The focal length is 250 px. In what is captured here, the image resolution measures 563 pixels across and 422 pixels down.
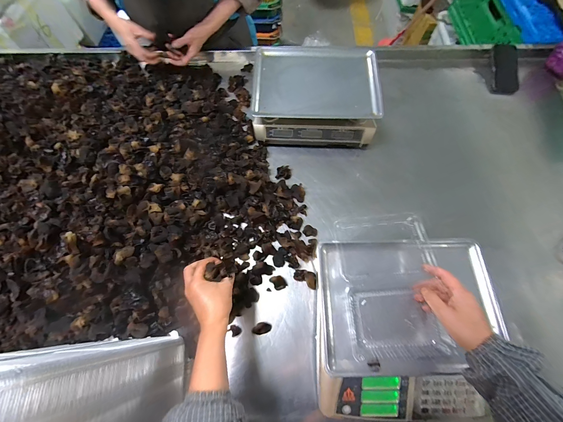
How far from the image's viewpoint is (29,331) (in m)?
0.50

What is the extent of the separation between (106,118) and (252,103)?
405 millimetres

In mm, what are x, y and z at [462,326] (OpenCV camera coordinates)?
(280, 179, 384)

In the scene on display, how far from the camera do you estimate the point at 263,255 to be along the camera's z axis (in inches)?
24.71

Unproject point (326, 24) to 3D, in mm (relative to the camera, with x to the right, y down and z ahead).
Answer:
(382, -1570, 2089)

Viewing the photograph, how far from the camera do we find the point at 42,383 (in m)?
0.26

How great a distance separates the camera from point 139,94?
0.76 metres

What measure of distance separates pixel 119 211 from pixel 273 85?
505 mm

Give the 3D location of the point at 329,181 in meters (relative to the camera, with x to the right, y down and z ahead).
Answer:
(0.136, -0.083, 0.707)

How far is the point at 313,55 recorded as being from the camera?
716 millimetres

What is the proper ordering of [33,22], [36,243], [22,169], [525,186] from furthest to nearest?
[33,22], [525,186], [22,169], [36,243]

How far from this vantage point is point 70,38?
4.921ft

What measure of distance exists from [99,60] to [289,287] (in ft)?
3.23

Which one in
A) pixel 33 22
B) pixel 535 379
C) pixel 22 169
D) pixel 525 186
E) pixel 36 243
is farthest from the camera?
pixel 33 22

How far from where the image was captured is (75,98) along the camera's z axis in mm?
702

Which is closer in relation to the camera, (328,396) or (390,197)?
(328,396)

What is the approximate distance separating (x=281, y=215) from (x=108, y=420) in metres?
0.49

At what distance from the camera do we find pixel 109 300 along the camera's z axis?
1.792 ft

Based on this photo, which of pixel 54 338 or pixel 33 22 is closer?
pixel 54 338

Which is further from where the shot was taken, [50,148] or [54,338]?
[50,148]

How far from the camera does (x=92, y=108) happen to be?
0.71 metres

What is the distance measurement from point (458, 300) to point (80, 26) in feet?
7.96

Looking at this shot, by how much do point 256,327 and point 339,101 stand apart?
61.5 centimetres
